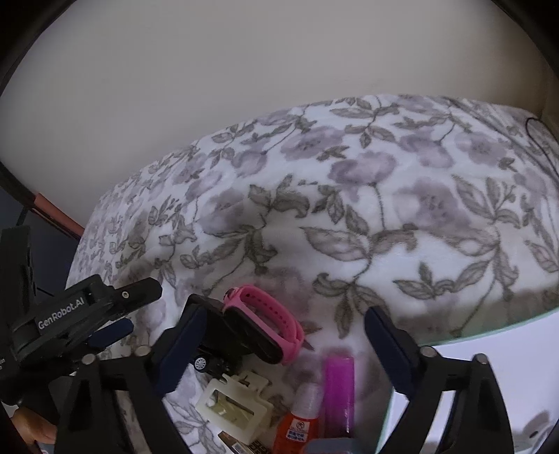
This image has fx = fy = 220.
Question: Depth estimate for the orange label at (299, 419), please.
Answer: Approximately 10.5 centimetres.

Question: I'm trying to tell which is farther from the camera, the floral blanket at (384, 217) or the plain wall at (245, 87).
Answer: The plain wall.

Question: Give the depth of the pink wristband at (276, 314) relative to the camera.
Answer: Approximately 14.4 centimetres.

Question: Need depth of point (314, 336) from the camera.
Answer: Approximately 14.4 centimetres.

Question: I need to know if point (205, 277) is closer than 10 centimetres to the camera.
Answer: Nope.

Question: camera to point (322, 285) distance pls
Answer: Approximately 15.8 centimetres.

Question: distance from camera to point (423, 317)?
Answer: Approximately 12.0 centimetres.

